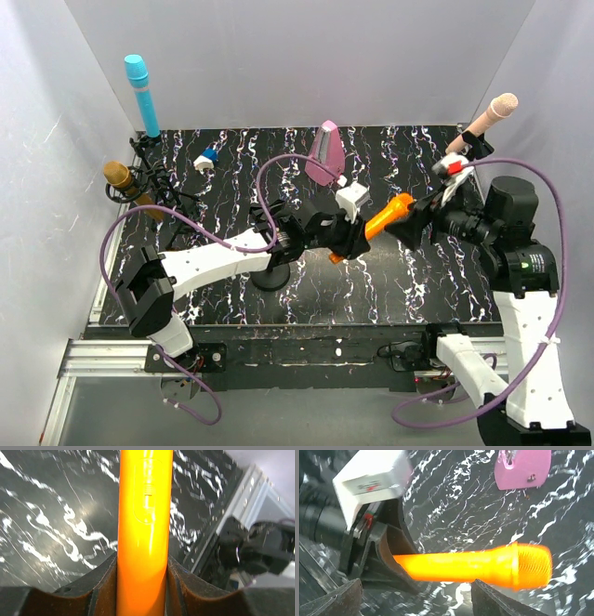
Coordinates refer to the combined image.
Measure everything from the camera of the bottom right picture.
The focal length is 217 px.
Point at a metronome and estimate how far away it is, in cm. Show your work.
Pixel: (528, 454)
Opposite edges: (499, 453), (551, 457)
Span in the image = √((551 − 499)² + (457 − 453)²) = 52 px
Real span ≈ 11.0 cm
Depth = focal length × real span / span in the image = 217 × 11.0 / 52 = 45.9 cm
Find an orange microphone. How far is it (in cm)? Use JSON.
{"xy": [472, 567], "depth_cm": 22.1}
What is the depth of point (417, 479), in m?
0.591
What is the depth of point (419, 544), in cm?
51.9
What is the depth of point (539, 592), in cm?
42.5
